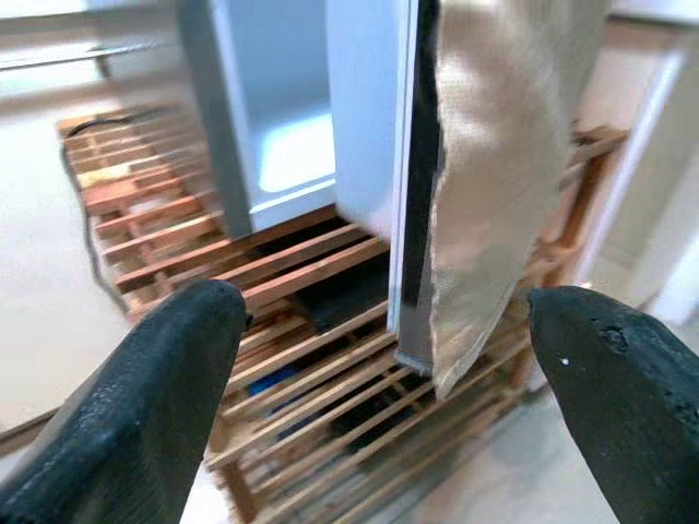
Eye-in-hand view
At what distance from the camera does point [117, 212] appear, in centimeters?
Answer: 44.7 cm
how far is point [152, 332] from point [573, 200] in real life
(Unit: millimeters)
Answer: 660 mm
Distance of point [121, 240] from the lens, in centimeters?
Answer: 42.2 cm
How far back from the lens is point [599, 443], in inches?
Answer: 3.0 in
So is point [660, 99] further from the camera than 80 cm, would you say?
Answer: no
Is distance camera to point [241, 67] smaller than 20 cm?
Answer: no
